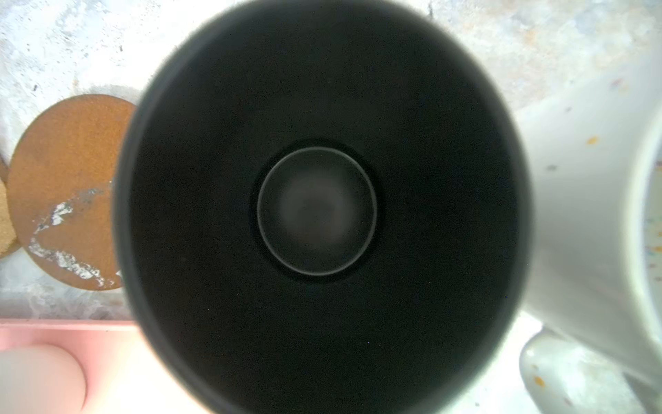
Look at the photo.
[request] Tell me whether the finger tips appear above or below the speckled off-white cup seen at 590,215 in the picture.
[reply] below
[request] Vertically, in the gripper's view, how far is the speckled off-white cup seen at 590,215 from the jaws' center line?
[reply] 6.3 cm up
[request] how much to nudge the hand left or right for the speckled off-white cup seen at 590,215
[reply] 6.2 cm to the right
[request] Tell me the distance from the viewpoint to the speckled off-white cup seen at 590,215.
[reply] 5.3 cm
